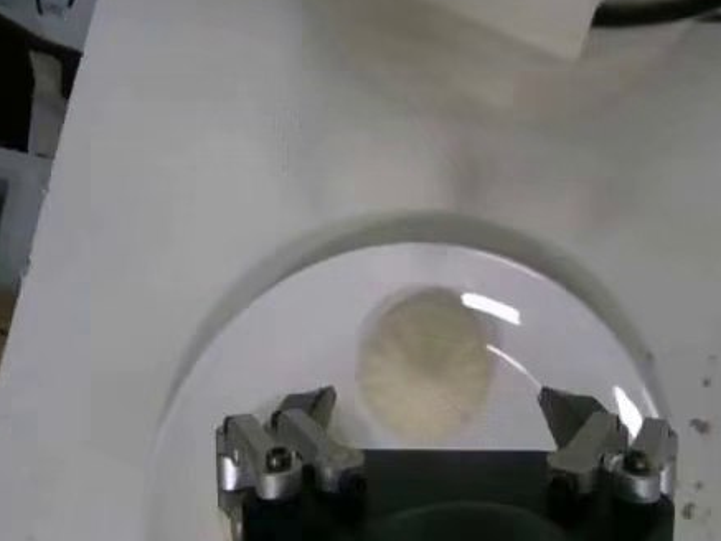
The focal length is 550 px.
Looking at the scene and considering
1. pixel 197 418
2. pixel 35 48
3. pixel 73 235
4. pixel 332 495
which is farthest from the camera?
pixel 35 48

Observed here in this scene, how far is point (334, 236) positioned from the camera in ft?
1.178

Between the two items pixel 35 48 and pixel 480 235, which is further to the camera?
pixel 35 48

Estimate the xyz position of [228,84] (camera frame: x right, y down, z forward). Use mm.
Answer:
(-85, -121, 368)

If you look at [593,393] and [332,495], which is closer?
[332,495]

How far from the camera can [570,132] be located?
0.370 metres

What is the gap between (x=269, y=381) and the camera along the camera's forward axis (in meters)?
0.334

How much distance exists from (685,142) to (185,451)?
15.31 inches

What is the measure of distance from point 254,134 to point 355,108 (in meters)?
0.068

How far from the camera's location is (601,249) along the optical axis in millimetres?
363

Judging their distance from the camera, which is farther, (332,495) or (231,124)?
(231,124)

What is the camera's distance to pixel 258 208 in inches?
14.16

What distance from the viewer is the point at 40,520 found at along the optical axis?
339 mm

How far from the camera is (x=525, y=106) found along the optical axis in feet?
1.217

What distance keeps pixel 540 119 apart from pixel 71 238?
1.034ft

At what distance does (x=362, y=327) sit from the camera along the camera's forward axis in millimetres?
341

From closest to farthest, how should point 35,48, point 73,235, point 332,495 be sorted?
point 332,495
point 73,235
point 35,48

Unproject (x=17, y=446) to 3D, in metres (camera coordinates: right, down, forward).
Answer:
(-0.203, 0.104, 0.343)

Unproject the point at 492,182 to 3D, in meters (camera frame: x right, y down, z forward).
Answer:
(0.090, -0.060, 0.366)

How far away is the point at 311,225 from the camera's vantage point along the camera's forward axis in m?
0.359

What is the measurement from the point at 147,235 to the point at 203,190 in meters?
0.044

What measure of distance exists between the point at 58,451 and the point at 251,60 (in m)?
0.271

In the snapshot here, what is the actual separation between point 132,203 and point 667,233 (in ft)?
1.175
